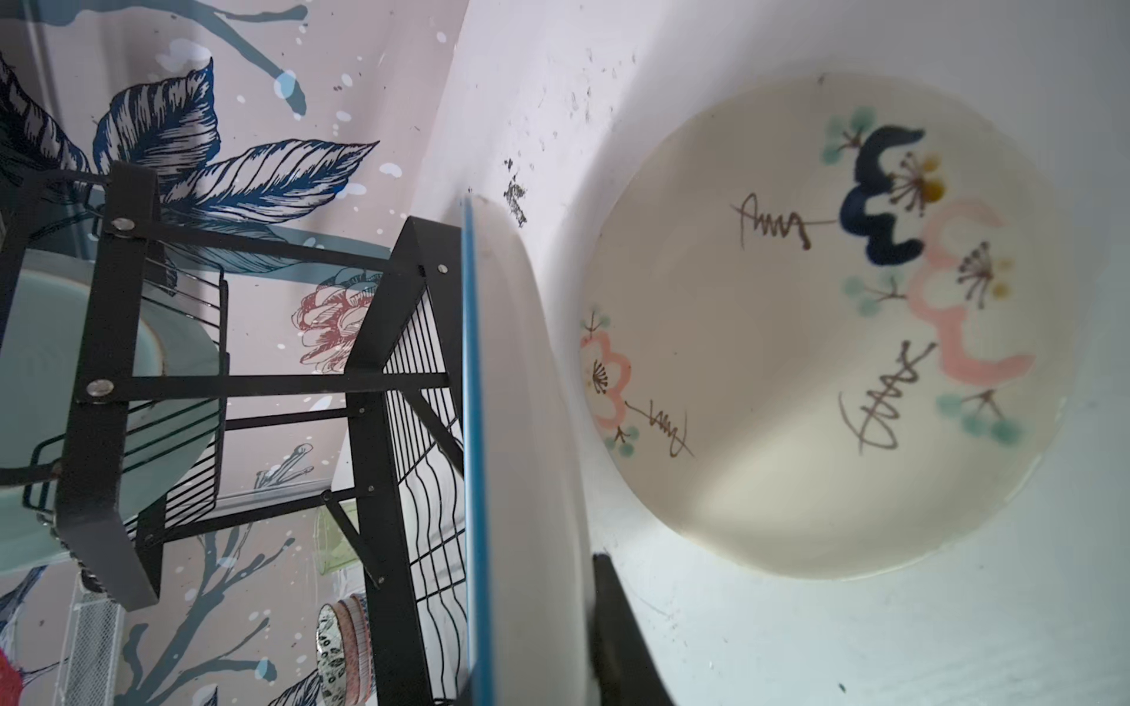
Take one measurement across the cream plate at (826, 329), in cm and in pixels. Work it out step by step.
Real span ≈ 19.2 cm
Opposite edges: (792, 80), (867, 575)
Apparent span = sqrt((867 - 792)^2 + (575 - 80)^2) = 501 px
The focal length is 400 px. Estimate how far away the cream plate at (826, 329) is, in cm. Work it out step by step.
Depth = focal length * real span / apparent span = 400 * 19.2 / 501 = 15.3 cm
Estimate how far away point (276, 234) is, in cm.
53.6
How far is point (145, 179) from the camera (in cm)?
24.1
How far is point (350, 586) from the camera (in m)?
0.60
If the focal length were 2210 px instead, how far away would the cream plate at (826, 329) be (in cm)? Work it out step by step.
Depth = focal length * real span / apparent span = 2210 * 19.2 / 501 = 84.7 cm
